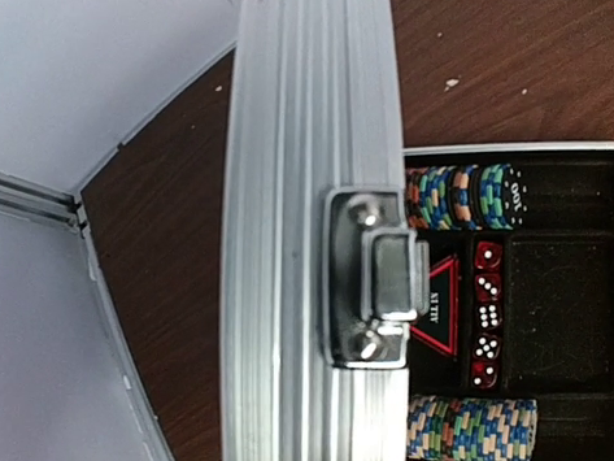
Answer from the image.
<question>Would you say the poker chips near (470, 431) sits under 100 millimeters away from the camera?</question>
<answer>No.</answer>
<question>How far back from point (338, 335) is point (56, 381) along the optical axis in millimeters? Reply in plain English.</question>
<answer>That's about 287 millimeters.</answer>
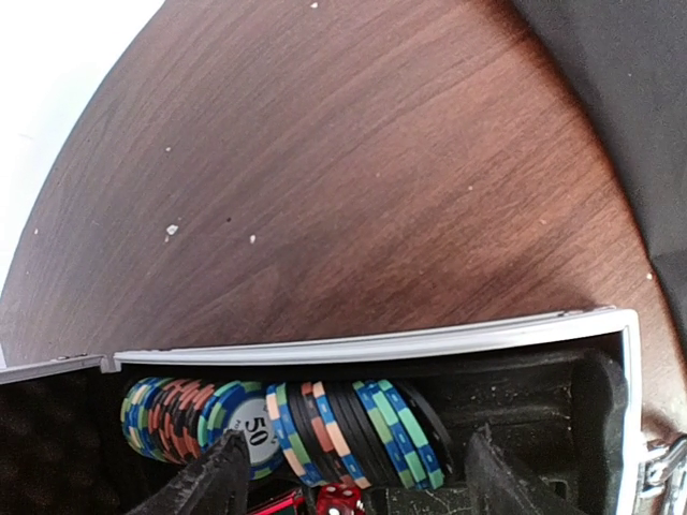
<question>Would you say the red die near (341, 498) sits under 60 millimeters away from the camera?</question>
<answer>No.</answer>
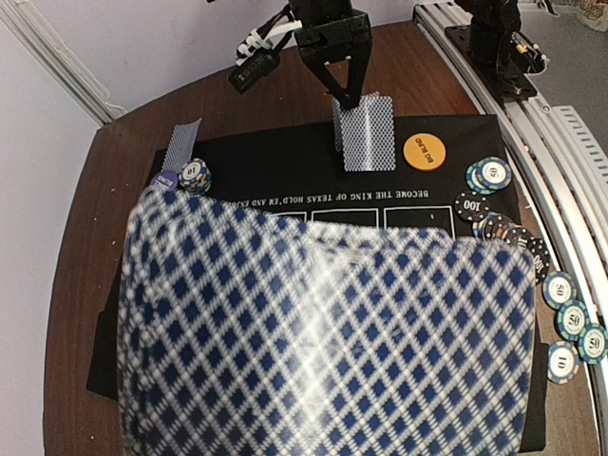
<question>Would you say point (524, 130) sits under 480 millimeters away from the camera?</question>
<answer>Yes.</answer>
